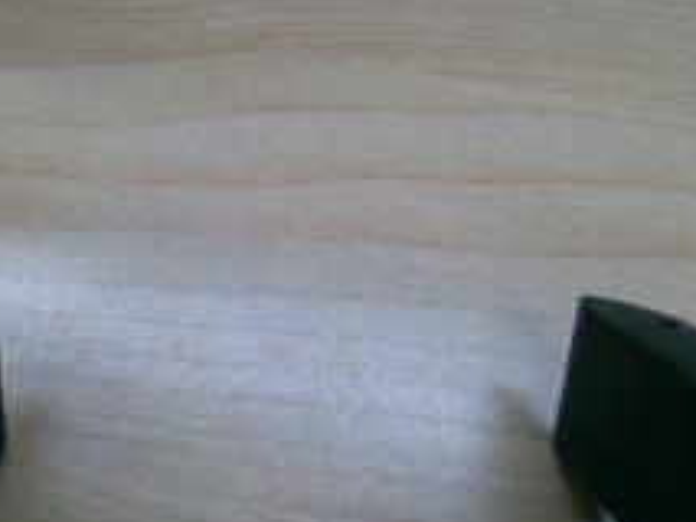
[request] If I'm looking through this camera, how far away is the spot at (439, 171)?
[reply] 16.2 cm.
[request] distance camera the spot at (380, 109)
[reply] 16.9 cm.
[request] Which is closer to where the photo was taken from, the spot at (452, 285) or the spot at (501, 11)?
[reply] The spot at (452, 285).
